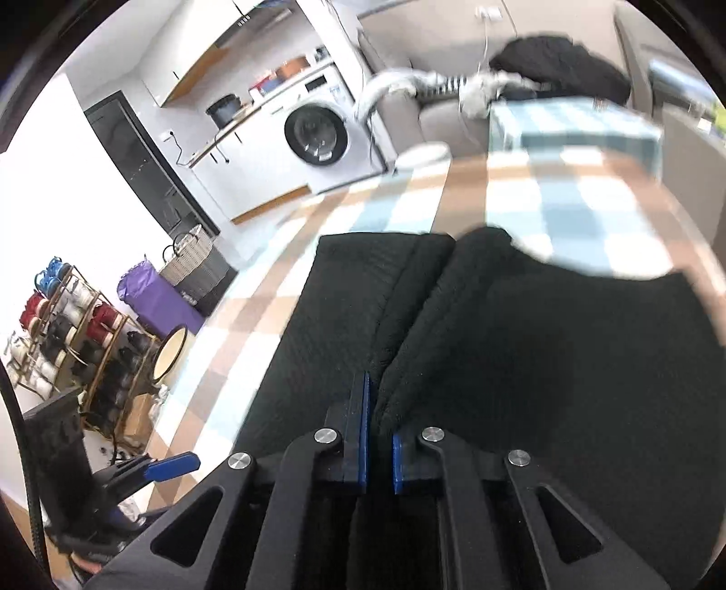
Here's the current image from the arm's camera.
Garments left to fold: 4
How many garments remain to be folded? 4 garments
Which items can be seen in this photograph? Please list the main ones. The photograph shows a black garment, a checked cloth, a rack of shoes, a woven basket and kitchen cabinets.
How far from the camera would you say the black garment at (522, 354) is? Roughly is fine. 14 cm
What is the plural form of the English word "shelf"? The plural form of "shelf" is "shelves".
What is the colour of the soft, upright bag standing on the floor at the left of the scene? The bag is purple.
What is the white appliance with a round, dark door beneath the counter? A washing machine
